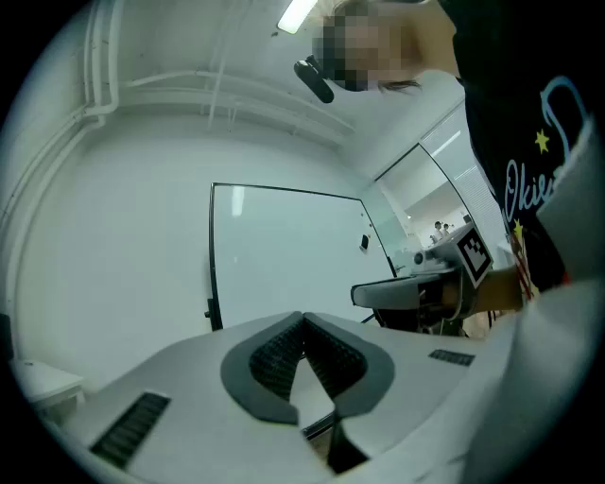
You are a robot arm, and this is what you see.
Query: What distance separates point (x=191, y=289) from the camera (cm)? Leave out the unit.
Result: 59.7
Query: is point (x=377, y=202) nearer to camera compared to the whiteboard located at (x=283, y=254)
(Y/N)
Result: N
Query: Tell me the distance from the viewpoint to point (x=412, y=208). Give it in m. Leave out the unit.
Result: 1.766
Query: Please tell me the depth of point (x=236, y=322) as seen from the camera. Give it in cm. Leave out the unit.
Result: 40.5
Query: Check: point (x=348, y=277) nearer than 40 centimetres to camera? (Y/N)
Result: N
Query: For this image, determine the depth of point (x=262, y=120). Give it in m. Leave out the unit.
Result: 1.496
